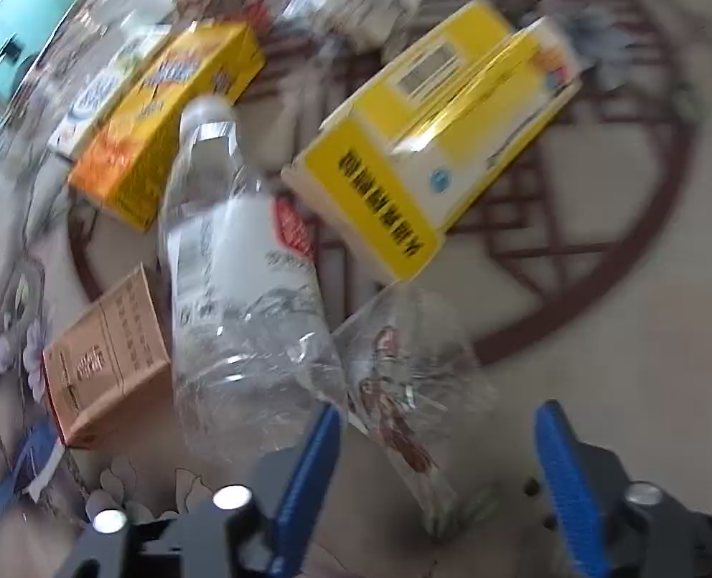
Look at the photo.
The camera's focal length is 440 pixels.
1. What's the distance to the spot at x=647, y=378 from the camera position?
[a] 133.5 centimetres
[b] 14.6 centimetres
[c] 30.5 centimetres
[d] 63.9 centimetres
b
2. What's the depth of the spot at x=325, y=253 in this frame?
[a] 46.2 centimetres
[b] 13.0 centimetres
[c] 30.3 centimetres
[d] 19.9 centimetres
d
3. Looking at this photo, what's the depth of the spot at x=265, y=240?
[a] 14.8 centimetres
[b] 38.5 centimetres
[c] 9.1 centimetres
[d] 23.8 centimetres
a
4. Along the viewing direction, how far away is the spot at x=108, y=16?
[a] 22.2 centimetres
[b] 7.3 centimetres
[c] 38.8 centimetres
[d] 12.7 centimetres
c
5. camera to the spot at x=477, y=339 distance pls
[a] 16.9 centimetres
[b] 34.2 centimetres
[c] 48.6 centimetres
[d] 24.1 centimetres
a
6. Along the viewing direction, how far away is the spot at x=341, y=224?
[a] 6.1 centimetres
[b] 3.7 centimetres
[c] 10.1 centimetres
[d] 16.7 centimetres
d
